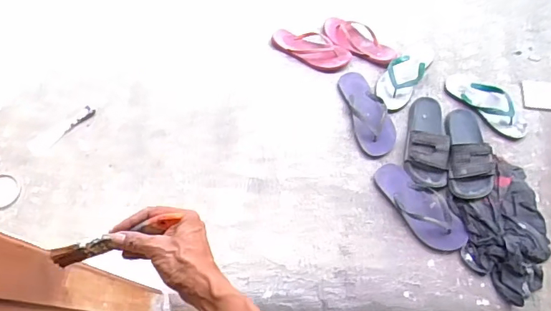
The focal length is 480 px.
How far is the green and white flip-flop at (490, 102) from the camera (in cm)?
133.8
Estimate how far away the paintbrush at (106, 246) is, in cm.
56.0
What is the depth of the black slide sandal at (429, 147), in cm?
127.6
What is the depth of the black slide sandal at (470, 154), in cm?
125.4
